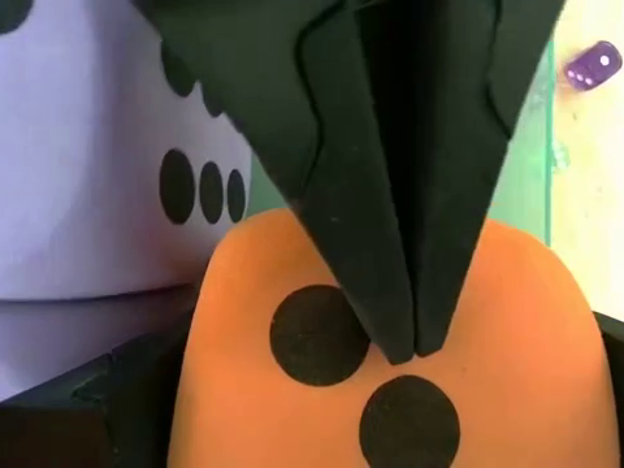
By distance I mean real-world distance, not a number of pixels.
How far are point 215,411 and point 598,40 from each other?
191 mm

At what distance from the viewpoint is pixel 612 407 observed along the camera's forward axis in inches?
2.77

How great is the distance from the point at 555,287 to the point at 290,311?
5.1cm

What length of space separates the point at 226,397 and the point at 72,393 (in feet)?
0.08

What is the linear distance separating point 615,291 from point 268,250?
0.16 metres

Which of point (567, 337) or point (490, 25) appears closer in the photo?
point (490, 25)

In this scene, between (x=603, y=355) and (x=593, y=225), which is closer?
(x=603, y=355)

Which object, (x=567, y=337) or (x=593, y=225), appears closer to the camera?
(x=567, y=337)

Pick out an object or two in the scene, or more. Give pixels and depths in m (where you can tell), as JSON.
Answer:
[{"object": "orange die", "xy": [313, 339], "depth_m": 0.076}, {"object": "purple die", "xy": [42, 169]}]

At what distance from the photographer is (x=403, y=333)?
2.64 inches

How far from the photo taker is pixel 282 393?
7.4cm

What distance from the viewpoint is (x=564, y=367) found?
0.07 metres

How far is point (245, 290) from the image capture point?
3.14 inches

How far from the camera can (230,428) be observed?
7.1cm

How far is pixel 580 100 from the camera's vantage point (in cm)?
16.2

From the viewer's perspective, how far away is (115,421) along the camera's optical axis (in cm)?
6.4

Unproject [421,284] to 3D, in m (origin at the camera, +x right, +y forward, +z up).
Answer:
(0.016, 0.062, -0.007)

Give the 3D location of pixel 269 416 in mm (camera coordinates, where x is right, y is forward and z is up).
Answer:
(-7, 72, -31)
